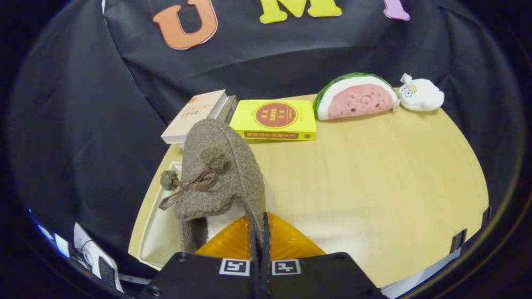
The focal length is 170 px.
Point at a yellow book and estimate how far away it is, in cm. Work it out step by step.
Location: (275, 120)
Opposite edges: (231, 119), (314, 119)
Size in the image = 314 − 231 = 83 px
Physical size ≈ 25.8 cm
Depth = focal length × physical size ÷ size in the image = 170 × 25.8 ÷ 83 = 52.8 cm
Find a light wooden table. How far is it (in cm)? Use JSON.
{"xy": [380, 182], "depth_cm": 34.6}
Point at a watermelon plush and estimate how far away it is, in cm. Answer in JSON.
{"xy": [356, 97], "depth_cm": 47.2}
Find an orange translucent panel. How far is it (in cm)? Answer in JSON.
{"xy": [291, 244], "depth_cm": 8.7}
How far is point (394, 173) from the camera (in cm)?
34.9
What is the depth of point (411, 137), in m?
0.40
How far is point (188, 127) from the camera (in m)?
0.51
